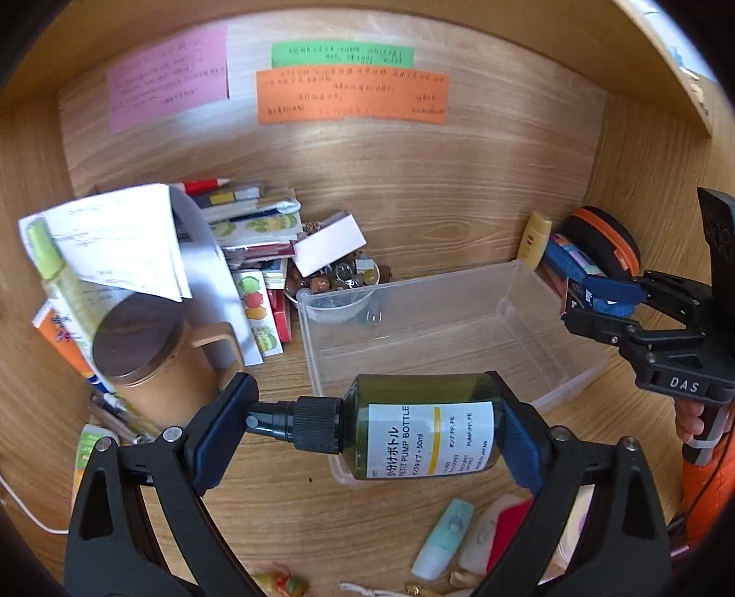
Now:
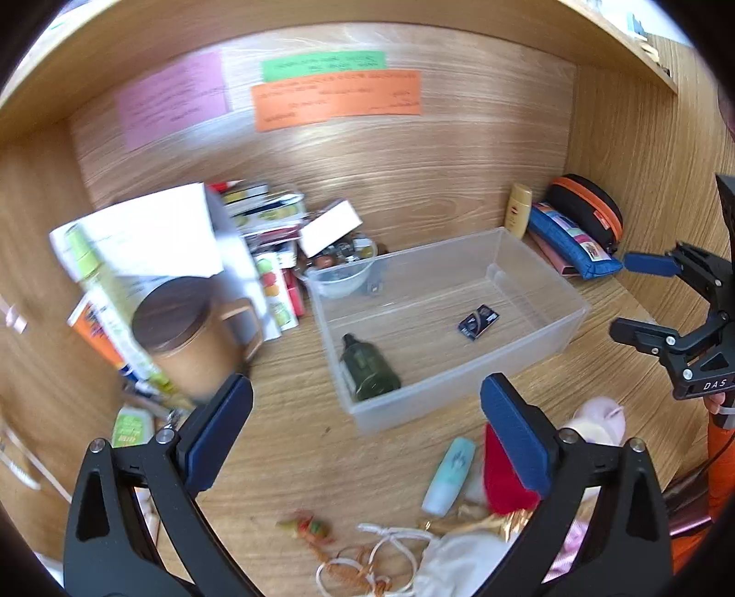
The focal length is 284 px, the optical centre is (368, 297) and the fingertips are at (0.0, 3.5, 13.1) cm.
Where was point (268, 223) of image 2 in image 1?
[257, 236]
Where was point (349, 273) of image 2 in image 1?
[347, 301]
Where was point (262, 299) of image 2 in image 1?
[243, 322]
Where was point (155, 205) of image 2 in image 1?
[121, 206]
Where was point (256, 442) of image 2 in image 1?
[230, 484]
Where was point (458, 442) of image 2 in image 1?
[455, 503]
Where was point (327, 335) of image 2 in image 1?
[315, 368]
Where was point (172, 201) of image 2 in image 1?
[139, 202]
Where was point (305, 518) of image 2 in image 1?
[282, 573]
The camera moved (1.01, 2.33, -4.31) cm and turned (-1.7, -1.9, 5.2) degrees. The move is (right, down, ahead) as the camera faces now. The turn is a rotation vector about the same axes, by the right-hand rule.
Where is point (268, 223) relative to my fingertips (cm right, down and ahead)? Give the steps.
Match in image 1: (257, 236)
Lens distortion: too large to triangulate
Depth: about 25.3 cm
Right of the camera: about -9.6 cm
Down from the camera: about -7.1 cm
From the fingertips = (right, down, depth) - fingertips = (-9.6, -7.1, 25.3) - (0.0, 3.5, 13.1) = (-9.6, -10.6, 12.2) cm
Would closing now pinch that exact spot? no
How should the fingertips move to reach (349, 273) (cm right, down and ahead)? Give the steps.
Match in image 1: (347, 301)
Lens distortion: small
Without the rotation = (347, 301) rotated by (1.7, 1.9, -5.2) degrees = (357, 294)
Parallax in y = 294 - 273 = 21 px
Pixels from centre = 294 - 297 = -3 px
Depth = (focal length * move down - pixels from centre * move ahead) / parallax = (284 * 2.33 - (-3) * (-4.31)) / 21 = (661.72 - 12.93) / 21 = 648.79 / 21 = 30.9 cm
Right of the camera = (x - centre x) * depth / focal length = (349 - 368) * 30.9 / 284 = -2.1 cm
Down from the camera = (y - centre y) * depth / focal length = (273 - 297) * 30.9 / 284 = -2.6 cm
From the fingertips = (right, down, depth) - fingertips = (-2.1, -2.6, 30.9) - (0.0, 3.5, 13.1) = (-2.1, -6.1, 17.8) cm
Would closing now pinch that exact spot? no
